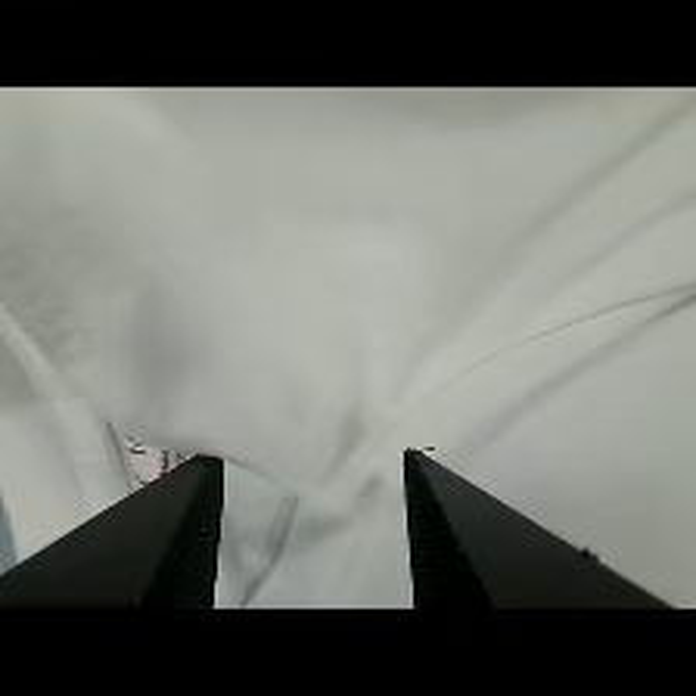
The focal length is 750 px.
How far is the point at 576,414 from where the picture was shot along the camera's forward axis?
23.6cm

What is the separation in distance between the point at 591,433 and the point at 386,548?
0.08 meters

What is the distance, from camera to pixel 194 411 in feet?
0.66

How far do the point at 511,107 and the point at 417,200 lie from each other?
1.37 inches

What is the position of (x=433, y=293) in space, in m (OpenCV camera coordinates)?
(0.031, -0.019, 0.209)

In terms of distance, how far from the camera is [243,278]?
192mm

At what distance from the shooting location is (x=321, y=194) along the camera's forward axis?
0.19 meters

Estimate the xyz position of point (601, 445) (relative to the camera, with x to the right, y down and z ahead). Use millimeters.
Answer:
(90, 28, 243)

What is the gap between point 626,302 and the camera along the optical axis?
22.8 centimetres

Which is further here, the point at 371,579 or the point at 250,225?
the point at 371,579

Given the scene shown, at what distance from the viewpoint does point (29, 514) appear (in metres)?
0.20

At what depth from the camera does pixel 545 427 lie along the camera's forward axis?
0.769 ft

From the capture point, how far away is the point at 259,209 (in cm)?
18.8

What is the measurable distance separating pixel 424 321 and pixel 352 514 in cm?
6.2

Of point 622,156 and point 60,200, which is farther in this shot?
point 622,156

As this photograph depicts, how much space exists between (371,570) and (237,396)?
0.07m

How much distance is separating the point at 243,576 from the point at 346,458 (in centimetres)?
4.6

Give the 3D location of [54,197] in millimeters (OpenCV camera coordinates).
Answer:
(-63, -38, 174)

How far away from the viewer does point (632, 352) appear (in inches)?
9.25

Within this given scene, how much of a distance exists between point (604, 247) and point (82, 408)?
15.4 centimetres
